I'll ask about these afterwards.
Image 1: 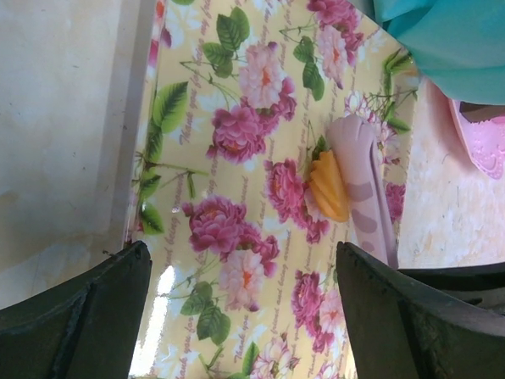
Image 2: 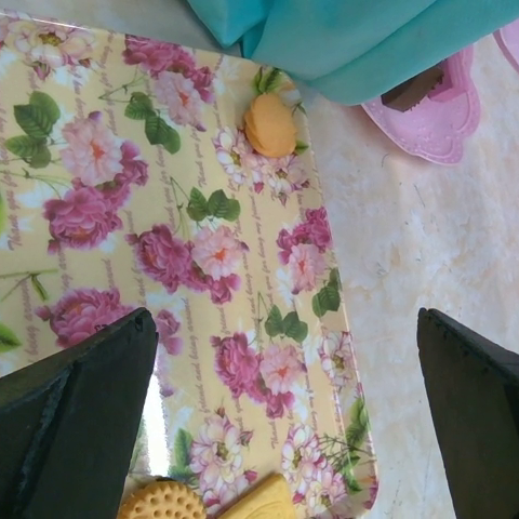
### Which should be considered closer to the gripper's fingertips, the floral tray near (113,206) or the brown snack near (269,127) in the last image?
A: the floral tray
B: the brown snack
A

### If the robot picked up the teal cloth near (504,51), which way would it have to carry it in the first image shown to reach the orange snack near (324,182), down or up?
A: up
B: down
B

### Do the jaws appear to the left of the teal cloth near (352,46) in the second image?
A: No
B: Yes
B

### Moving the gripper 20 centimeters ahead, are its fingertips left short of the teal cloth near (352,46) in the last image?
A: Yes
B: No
B

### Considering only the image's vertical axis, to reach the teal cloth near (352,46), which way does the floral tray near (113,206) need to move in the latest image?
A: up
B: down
A

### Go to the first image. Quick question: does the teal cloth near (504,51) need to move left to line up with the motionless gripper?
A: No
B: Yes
B

